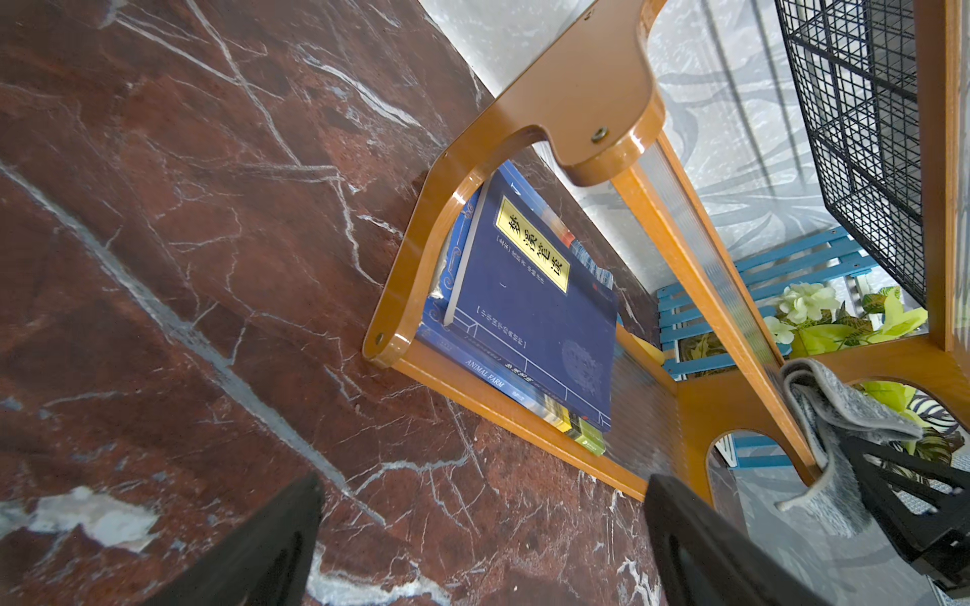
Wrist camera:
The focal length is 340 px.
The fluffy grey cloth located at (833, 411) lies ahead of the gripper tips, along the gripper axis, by 184 millimeters.
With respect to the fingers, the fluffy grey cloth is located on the right.
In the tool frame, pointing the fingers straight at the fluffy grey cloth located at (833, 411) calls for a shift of 338 millimeters to the right and 147 millimeters down.
